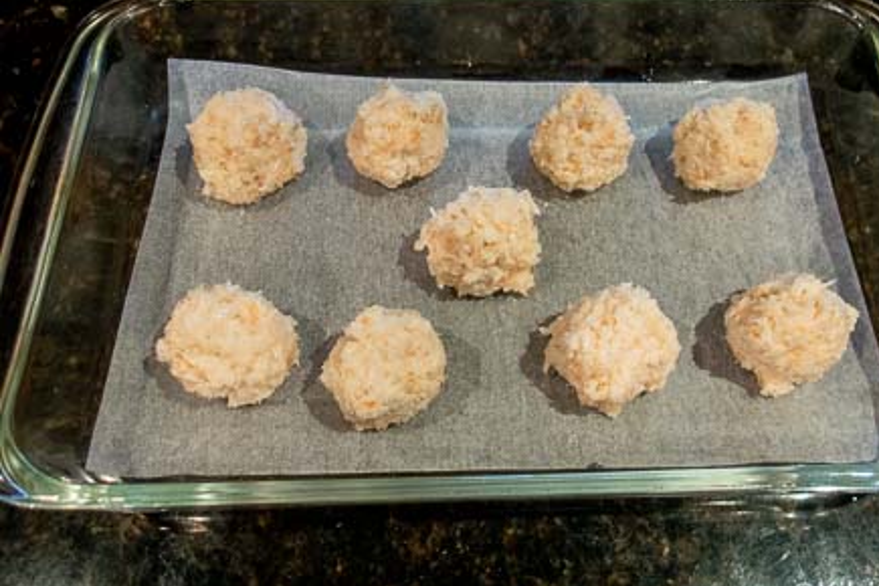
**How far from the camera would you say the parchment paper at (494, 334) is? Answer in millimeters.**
539

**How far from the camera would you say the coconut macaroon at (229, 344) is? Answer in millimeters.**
506

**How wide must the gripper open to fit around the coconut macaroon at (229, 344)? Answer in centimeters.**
4.6

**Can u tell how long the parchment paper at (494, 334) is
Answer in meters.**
0.268

